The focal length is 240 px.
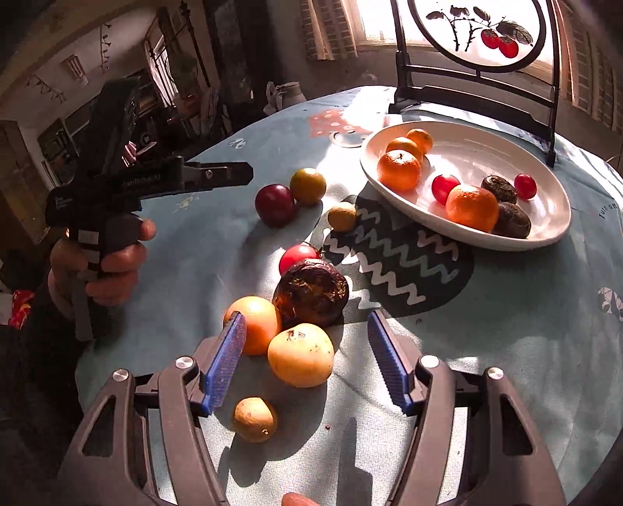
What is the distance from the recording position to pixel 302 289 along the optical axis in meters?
0.145

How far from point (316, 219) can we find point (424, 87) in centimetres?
43.6

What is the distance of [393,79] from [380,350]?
4.109 feet

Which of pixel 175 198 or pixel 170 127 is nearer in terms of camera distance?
pixel 175 198

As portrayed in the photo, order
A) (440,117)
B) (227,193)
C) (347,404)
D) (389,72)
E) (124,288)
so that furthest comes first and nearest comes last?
(389,72) → (440,117) → (227,193) → (124,288) → (347,404)

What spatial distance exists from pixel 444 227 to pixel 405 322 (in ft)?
0.237

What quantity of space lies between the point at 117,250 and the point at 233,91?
1.877m

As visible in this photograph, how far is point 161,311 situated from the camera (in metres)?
0.191

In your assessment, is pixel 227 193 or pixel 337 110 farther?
pixel 337 110

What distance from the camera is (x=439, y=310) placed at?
0.145m

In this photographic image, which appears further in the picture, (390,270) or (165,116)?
(165,116)

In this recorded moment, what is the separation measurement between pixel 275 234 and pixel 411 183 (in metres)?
0.140

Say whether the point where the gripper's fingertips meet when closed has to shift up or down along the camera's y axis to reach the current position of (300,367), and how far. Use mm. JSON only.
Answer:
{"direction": "down", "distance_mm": 21}

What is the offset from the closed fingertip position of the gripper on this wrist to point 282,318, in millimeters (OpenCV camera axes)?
(-18, 4, 19)

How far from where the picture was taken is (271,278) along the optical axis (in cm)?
19.3

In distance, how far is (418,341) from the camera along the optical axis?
0.134m

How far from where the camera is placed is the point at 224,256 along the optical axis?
0.731 ft

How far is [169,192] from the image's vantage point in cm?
11.9

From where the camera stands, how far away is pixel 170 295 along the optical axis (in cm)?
20.2

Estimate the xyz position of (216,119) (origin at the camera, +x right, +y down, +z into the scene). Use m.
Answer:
(-0.760, -1.104, 1.639)

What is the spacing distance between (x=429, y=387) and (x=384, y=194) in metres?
0.158

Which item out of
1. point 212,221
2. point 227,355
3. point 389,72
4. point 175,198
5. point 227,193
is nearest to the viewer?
point 227,355

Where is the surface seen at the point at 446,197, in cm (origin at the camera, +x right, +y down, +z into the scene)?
(12.4, -5.1, 18.6)

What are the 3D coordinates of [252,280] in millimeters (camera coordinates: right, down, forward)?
(-47, 22, 196)

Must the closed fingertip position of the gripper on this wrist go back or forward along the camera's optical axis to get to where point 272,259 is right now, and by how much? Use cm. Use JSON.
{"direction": "forward", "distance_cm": 7.9}

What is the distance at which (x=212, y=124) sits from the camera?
64.22 inches

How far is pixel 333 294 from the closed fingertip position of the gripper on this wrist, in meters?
0.025
